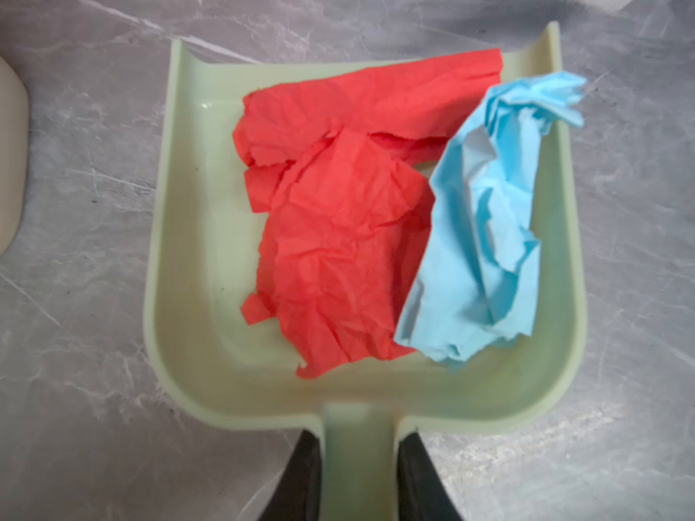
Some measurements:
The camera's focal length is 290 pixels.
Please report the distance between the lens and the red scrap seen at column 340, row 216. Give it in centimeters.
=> 9.3
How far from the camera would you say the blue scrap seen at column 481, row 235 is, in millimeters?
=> 78
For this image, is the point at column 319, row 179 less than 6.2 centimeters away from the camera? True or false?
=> False.
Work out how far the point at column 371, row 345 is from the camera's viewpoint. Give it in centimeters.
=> 9.3
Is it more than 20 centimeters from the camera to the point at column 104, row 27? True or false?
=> True.
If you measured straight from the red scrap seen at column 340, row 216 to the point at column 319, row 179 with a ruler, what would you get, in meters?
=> 0.013
